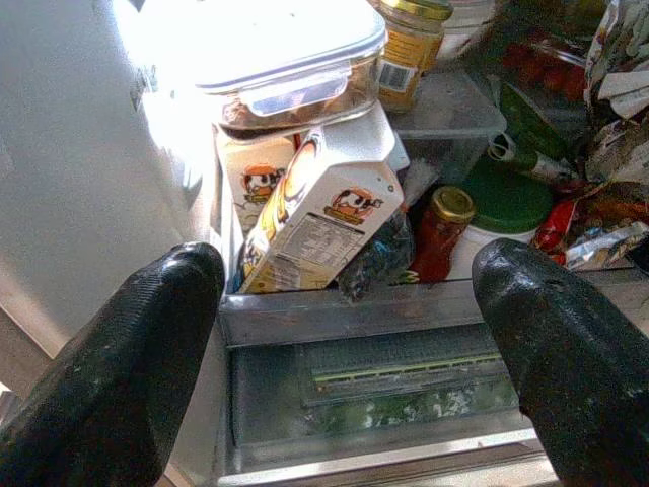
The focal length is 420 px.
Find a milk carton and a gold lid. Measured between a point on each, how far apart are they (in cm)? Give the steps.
Milk carton: at (319, 213), depth ~ 31.1 cm
Gold lid: at (453, 203), depth ~ 34.9 cm
Offset across the image ~ 11.3 cm
Depth offset = 34.9 - 31.1 = 3.8 cm
Straight-line distance = sqrt(offset across the image**2 + depth offset**2) = sqrt(11.3**2 + 3.8**2) = 11.9 cm
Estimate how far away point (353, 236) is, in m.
0.33
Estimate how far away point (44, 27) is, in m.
0.13
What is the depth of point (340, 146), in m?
0.29
